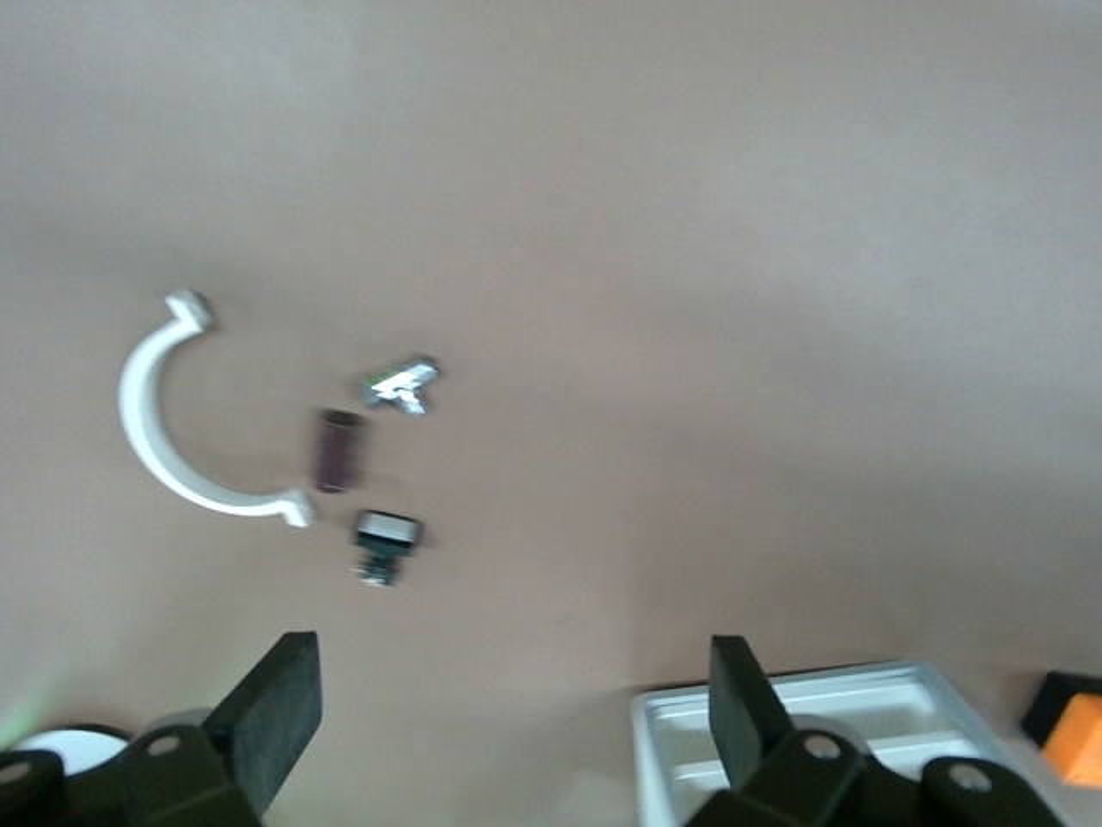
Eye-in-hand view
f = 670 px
Operator: Facing the lens head-on, would the white curved clip be off to your right or left?
Robot: Right
Operator: If a robot asked for the item further left, in the camera's view, chose wrongly, which did it take, the brown cylinder near (336,448) or the white curved clip?
Robot: The brown cylinder
Operator: Would it be wrong to say the part of the cabinet near (882,710) is in the right half of the picture?
Robot: No
Operator: To get the cabinet near (882,710) out of the picture by the shortest sideways route, do I slide it left or right?
Robot: Right
Operator: Suppose the brown cylinder near (336,448) gets bumped rightward in the photo. Does that move it toward the centre?
Robot: Yes
